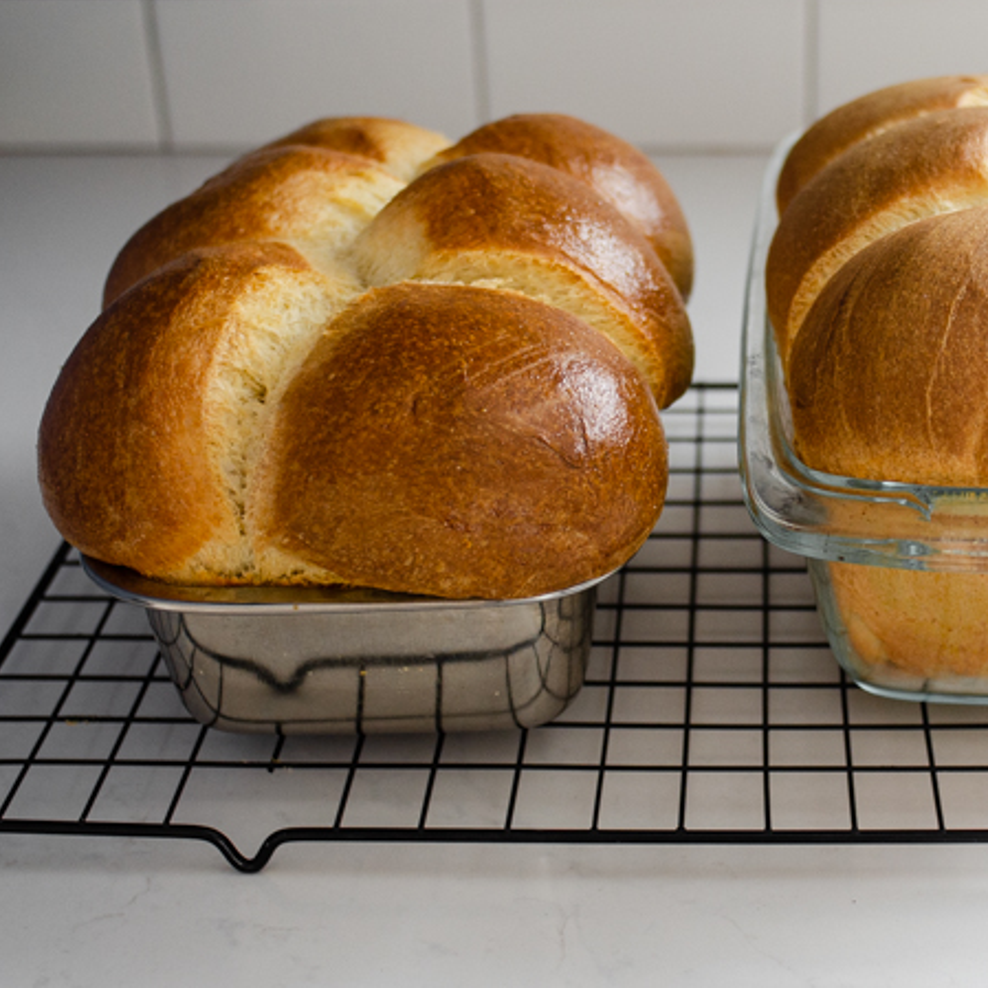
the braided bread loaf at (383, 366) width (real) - 14.8 centimetres
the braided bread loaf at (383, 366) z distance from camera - 43.9 centimetres
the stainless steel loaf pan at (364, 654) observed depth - 44.4 centimetres
